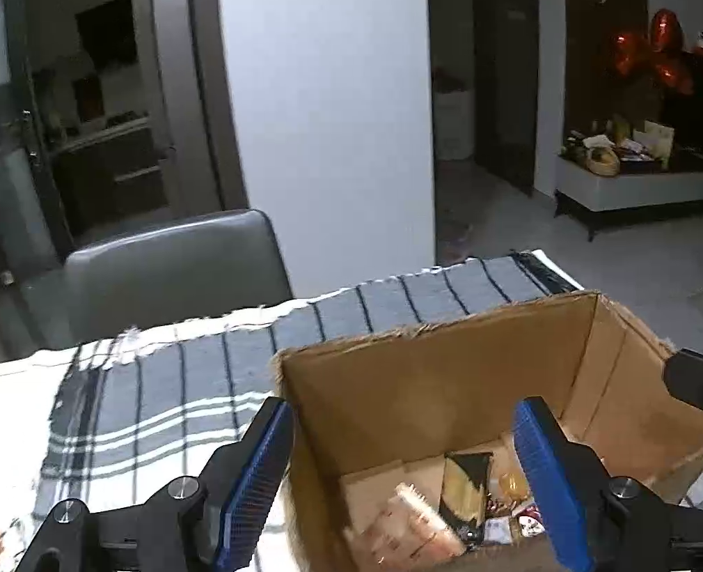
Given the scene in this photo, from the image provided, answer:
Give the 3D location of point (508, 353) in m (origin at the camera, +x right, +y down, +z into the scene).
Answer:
(0.109, 0.047, 0.282)

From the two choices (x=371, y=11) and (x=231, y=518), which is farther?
(x=371, y=11)

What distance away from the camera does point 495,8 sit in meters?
2.455

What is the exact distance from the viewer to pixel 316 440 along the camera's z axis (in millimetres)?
298

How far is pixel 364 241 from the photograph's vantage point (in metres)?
1.434

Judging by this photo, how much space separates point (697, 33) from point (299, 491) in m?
3.351

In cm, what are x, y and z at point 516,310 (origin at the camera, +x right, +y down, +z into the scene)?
(10.7, 1.6, 26.5)

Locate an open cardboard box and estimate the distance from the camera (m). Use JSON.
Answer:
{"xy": [444, 379], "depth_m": 0.285}

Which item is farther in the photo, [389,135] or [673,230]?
[673,230]

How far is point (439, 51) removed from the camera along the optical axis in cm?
309.4

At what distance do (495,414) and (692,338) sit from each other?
5.350 ft

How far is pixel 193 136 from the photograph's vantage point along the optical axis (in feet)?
4.108

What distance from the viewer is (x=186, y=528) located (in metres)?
0.069

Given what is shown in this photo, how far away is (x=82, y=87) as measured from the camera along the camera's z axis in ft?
9.119

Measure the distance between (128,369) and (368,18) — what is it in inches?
42.55

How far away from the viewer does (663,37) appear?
1730 mm

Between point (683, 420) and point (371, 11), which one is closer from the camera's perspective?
point (683, 420)

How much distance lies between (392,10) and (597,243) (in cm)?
169.8

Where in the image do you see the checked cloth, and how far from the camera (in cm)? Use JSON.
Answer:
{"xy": [166, 400], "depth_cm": 44.5}
